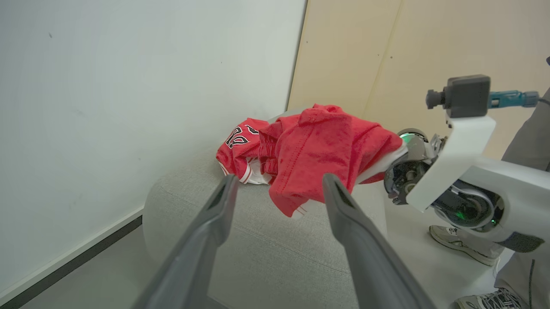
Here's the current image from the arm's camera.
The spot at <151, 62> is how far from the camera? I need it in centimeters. 58.4 cm or so.
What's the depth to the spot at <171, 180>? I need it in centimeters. It's roughly 47.3 cm from the lens.
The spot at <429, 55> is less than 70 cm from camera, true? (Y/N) N
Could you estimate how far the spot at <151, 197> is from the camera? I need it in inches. Maybe 18.5 in.
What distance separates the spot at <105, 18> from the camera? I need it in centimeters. 44.7 cm.
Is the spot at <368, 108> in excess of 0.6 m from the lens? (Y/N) Y
